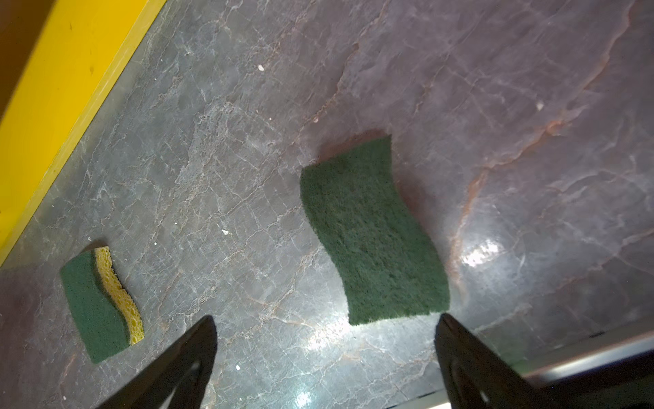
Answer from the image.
Looking at the picture, what's the actual width of the shelved dark green sponge located at 380,249?
61 millimetres

What is the distance between the camera and the shelved dark green sponge located at 380,249?
152 millimetres

